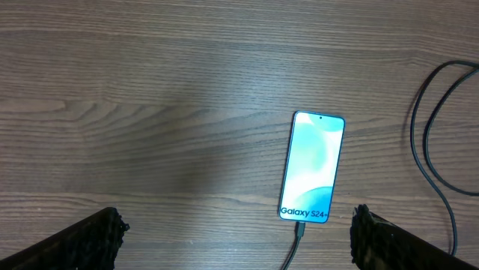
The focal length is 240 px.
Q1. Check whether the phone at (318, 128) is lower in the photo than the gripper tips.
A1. No.

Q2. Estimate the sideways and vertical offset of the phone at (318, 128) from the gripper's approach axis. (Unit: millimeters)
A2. Right 110 mm / down 70 mm.

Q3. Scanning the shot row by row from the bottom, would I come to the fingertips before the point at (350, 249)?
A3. No.

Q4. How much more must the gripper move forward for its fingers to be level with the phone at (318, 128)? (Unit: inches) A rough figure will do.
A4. Approx. 10 in.

